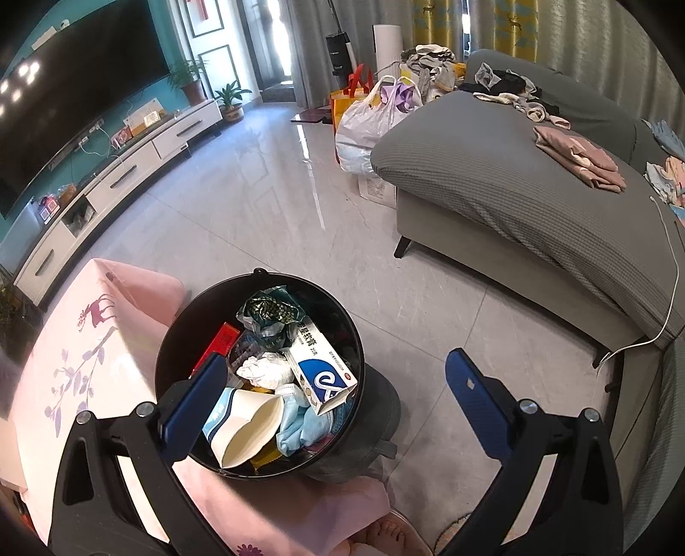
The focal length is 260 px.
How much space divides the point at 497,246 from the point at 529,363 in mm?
352

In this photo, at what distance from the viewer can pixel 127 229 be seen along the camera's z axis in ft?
3.971

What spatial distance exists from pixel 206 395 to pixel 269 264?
2.656 ft

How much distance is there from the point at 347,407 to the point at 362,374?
39 millimetres

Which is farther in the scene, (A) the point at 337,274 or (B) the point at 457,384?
(A) the point at 337,274

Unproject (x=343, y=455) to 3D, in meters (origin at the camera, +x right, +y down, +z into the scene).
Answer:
(0.006, 0.246, 0.307)

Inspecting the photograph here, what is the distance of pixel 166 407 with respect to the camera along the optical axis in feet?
0.209

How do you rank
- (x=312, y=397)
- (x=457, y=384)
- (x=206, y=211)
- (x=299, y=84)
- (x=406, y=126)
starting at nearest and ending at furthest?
1. (x=457, y=384)
2. (x=312, y=397)
3. (x=406, y=126)
4. (x=206, y=211)
5. (x=299, y=84)

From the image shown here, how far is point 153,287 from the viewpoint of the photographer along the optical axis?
60.9 centimetres

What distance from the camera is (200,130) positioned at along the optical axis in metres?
1.588

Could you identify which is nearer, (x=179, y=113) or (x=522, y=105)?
(x=522, y=105)

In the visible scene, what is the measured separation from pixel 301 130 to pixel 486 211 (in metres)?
1.508

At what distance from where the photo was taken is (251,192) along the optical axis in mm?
1162

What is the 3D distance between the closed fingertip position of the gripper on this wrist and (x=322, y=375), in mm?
129

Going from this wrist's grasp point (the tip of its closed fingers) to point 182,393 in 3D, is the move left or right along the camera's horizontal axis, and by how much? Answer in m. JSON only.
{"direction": "left", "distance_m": 0.054}

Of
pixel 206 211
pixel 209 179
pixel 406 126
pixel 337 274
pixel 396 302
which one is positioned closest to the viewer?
pixel 406 126

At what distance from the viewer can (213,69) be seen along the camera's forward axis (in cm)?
154.7

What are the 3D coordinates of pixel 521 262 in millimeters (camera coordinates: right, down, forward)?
(419, -35, 502)

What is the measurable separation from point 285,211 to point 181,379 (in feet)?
2.841

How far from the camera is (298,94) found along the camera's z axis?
1.767 meters

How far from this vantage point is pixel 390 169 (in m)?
0.519

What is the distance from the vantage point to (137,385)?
0.227 metres

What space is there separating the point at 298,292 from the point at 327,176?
976mm

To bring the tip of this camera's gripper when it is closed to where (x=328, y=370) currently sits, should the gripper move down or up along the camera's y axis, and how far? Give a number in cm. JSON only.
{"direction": "down", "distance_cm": 5.4}

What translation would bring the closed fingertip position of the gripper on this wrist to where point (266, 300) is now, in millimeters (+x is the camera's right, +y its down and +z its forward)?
(-77, -12, 140)

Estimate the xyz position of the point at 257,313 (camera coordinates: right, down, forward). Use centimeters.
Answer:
(-8.4, 3.7, 26.4)

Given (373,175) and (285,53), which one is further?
(285,53)
